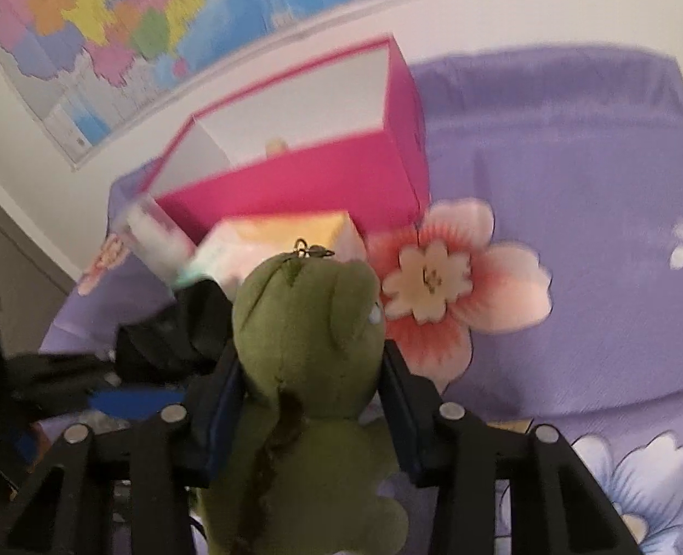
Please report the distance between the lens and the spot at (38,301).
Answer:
100.8cm
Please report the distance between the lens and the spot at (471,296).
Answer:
20.3cm
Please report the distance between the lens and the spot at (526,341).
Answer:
17.0cm
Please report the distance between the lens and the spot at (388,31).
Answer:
30.6cm
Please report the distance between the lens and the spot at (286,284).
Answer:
10.3cm
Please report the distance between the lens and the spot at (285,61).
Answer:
36.3cm
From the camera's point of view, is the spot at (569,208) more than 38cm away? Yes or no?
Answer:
no
